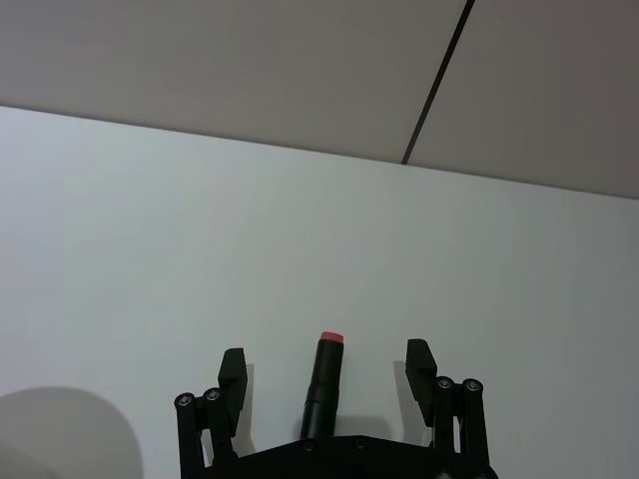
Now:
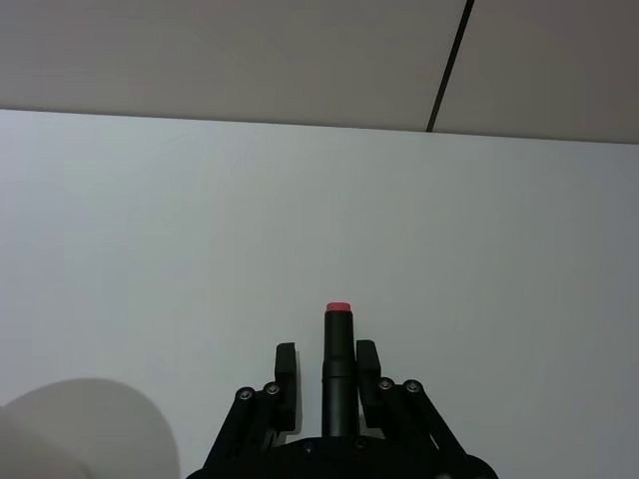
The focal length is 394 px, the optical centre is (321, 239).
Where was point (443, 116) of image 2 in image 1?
[420, 149]
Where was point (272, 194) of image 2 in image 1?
[252, 213]
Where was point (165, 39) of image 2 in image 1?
[161, 57]
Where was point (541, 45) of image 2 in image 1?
[511, 99]
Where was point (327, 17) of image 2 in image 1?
[319, 54]
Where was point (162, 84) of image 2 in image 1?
[154, 97]
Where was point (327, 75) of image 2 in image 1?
[314, 105]
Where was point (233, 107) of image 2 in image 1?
[221, 125]
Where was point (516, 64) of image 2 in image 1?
[488, 113]
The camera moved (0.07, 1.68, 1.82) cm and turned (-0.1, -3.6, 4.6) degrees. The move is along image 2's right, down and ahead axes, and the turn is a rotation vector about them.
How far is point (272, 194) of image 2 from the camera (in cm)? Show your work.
In image 1: (252, 213)
Lens distortion: small
Without the rotation = (252, 213) rotated by (0.1, 3.6, -4.6) degrees = (275, 217)
Disparity in y = 217 - 194 = 23 px
Pixels from centre = 217 - 239 = -22 px
Depth = (focal length * move down - pixels from centre * move ahead) / disparity = (394 * 1.68 - (-22) * 1.82) / 23 = (661.92 - (-40.04)) / 23 = 701.96 / 23 = 30.5 cm
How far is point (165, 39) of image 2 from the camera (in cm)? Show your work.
In image 1: (161, 57)
Lens distortion: small
Without the rotation = (161, 57) rotated by (0.1, 3.6, -4.6) degrees = (175, 73)
Disparity in y = 73 - 39 = 34 px
Pixels from centre = 73 - 239 = -166 px
Depth = (focal length * move down - pixels from centre * move ahead) / disparity = (394 * 1.68 - (-166) * 1.82) / 34 = (661.92 - (-302.12)) / 34 = 964.04 / 34 = 28.4 cm
